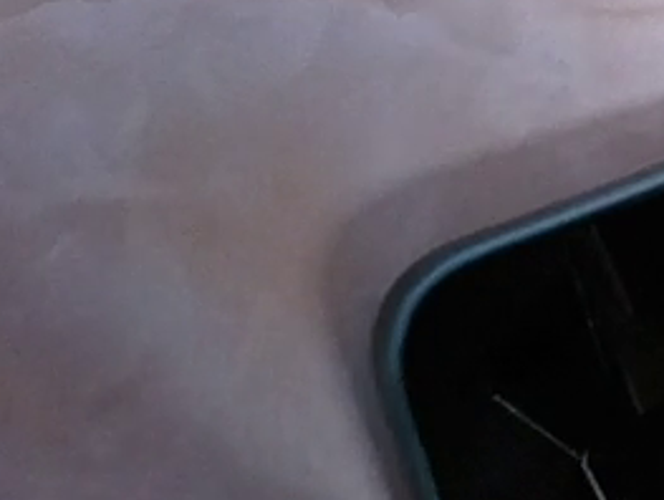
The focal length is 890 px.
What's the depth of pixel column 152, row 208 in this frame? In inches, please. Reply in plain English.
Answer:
Around 3.6 in.
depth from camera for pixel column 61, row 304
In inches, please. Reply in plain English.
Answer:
Somewhere near 3.5 in.
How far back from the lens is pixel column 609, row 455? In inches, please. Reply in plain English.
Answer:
Pixel column 609, row 455 sits about 3.9 in away.
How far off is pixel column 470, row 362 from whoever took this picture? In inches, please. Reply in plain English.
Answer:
Roughly 3.8 in from the viewpoint.
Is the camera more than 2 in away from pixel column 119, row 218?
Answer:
yes
